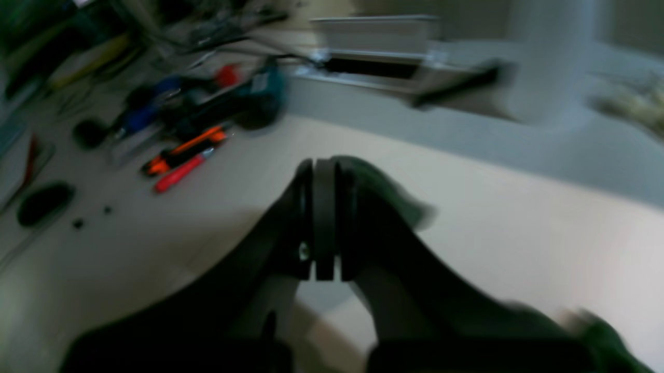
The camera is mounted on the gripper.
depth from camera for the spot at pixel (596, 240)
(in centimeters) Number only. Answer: 22.6
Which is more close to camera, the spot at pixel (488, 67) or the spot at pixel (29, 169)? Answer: spot at pixel (488, 67)
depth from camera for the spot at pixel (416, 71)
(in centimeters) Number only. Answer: 40.5
